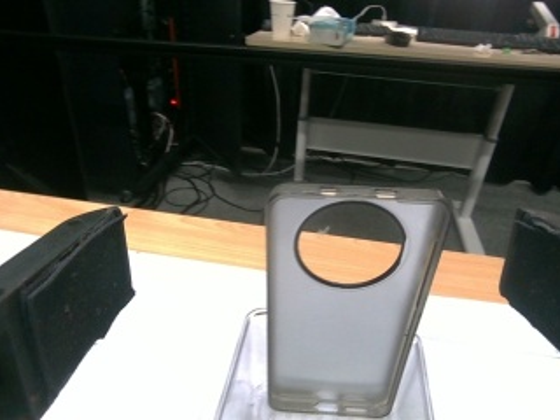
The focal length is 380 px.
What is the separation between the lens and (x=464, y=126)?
5.213 feet

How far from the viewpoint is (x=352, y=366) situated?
8.89 inches

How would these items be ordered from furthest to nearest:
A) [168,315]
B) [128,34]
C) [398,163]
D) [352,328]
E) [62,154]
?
[398,163]
[128,34]
[62,154]
[168,315]
[352,328]

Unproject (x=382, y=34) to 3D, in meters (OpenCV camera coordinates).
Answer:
(0.343, -0.588, 1.265)

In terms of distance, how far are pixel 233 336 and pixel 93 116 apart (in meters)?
1.33

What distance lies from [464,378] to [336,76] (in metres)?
1.47

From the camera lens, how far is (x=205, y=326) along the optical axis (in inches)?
12.08

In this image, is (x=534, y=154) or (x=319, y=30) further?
(x=534, y=154)

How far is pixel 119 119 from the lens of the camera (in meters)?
1.48

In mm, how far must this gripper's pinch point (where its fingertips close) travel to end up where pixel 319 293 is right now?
92

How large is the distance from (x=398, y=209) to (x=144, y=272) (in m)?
0.27

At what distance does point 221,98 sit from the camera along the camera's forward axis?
1.66 m

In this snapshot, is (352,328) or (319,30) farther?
(319,30)

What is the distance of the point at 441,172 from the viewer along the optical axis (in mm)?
2064

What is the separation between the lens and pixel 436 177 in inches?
80.15

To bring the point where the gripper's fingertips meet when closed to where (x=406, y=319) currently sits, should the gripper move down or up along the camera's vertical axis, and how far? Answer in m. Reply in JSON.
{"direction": "down", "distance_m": 0.050}

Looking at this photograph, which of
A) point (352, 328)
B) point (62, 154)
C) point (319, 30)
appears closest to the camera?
point (352, 328)

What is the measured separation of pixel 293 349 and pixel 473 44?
1.22 meters

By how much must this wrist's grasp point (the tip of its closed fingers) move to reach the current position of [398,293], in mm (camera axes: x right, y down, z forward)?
(51, 34, 82)

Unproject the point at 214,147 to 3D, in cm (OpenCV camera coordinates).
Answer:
(-32.1, -30.4, 186.6)

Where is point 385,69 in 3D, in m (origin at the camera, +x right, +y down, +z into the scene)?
(0.261, -0.347, 0.934)

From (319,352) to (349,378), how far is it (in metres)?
0.03

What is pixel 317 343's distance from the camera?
0.22 metres

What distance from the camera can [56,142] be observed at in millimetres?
1352

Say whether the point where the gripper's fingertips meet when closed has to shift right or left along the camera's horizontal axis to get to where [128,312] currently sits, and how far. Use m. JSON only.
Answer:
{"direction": "left", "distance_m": 0.136}

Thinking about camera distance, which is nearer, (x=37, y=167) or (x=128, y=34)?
(x=37, y=167)

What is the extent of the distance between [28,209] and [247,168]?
1615 mm
